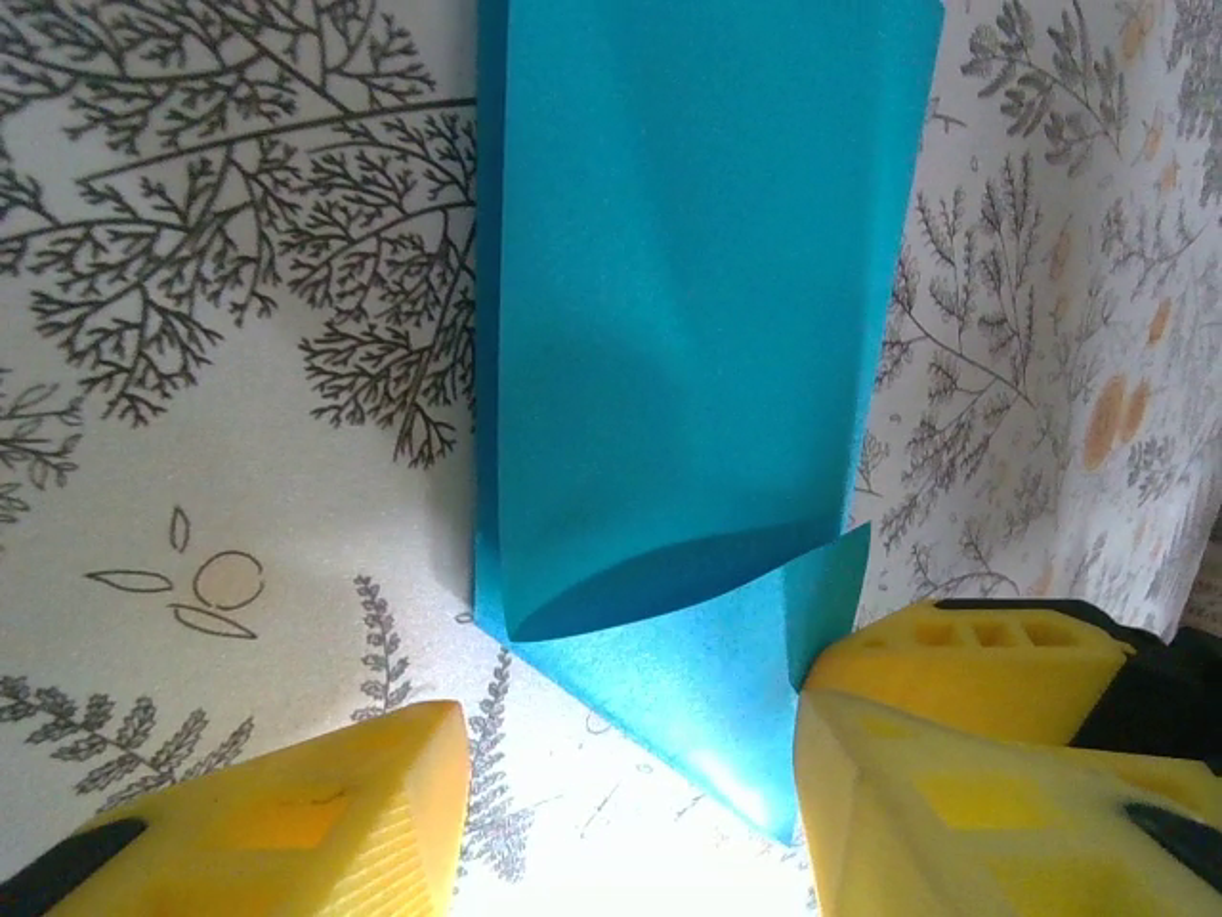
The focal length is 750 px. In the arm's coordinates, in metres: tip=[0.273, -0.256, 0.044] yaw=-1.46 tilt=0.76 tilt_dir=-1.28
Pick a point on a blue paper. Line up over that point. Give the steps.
Blue paper: pixel (697, 163)
Spot straight below the gripper: (516, 651)
Gap right in the picture ≈ 0.035 m
Gap up in the picture ≈ 0.069 m
Picture right, in the arm's axes = (cos(yaw), sin(yaw)) = (cos(-1.46), sin(-1.46)) = (0.111, -0.994)
Picture up, in the arm's axes = (-sin(yaw), cos(yaw)) = (0.994, 0.111)
Move = gap right × picture right + gap up × picture up = 0.035 × (0.111, -0.994) + 0.069 × (0.994, 0.111) = (0.072, -0.027) m
Target = tip + move = (0.273, -0.256) + (0.072, -0.027) = (0.345, -0.283) m
Length of the move = √(0.072² + (-0.027)²) = 0.077 m
Lined up before moving (within 0.02 m)? 0.077 ≥ 0.02, so no
